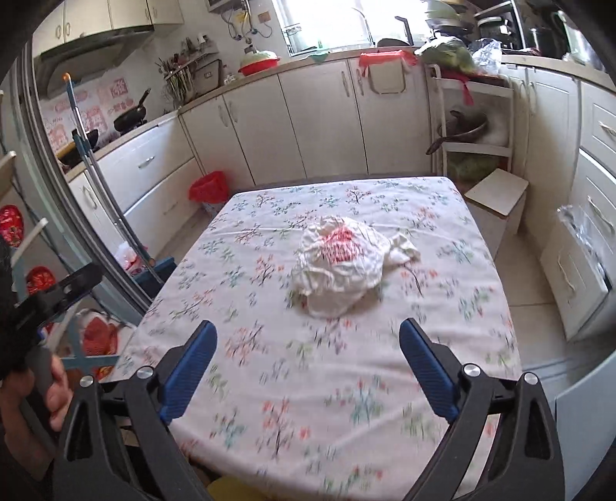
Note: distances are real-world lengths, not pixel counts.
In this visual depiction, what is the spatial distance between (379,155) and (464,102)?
0.587m

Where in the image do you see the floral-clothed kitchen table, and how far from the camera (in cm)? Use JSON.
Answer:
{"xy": [270, 385], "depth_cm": 20.5}

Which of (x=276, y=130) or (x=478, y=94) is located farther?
(x=276, y=130)

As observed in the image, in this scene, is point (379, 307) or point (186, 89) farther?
point (186, 89)

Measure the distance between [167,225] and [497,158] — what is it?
5.862ft

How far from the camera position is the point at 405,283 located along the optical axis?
0.256 metres

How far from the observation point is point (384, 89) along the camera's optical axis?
2.713ft

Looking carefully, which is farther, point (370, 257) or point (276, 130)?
point (276, 130)

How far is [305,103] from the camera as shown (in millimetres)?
1052

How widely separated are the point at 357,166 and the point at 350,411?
1278 millimetres

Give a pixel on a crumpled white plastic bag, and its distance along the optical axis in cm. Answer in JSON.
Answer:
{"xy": [338, 265], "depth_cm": 26.7}

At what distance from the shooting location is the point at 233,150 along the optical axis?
4.401ft

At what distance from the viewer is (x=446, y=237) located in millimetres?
288

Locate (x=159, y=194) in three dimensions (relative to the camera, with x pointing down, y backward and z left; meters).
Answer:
(-0.375, -1.167, 0.875)

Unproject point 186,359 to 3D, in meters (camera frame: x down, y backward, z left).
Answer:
(0.039, -0.077, 0.047)

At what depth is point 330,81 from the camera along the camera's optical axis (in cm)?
93.6

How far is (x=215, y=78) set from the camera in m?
1.321

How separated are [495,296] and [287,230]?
32.4 centimetres

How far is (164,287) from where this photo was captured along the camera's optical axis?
356mm
